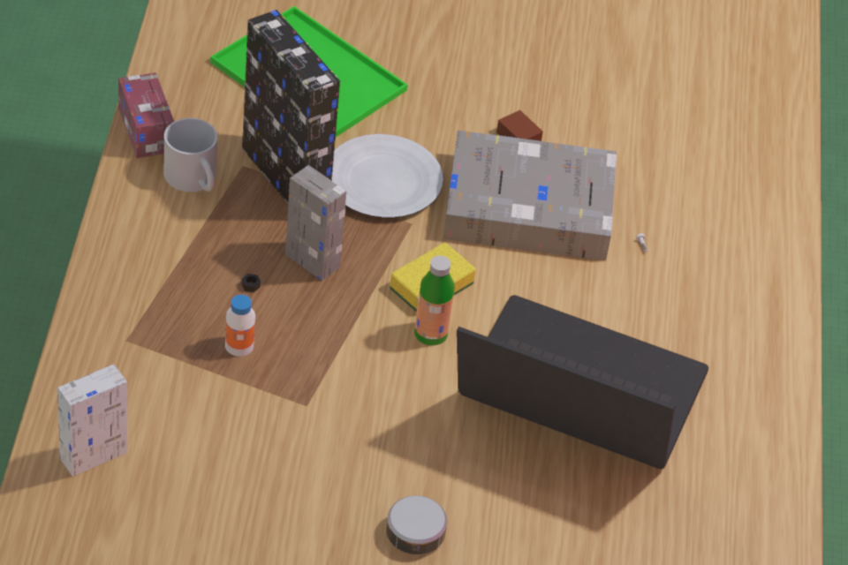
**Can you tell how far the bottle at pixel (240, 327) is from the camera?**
3.52m

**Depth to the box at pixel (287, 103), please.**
3.66m

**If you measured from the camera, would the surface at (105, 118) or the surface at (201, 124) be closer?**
the surface at (201, 124)

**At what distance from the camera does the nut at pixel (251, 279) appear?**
3.67m

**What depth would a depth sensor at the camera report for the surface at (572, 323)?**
3.66m

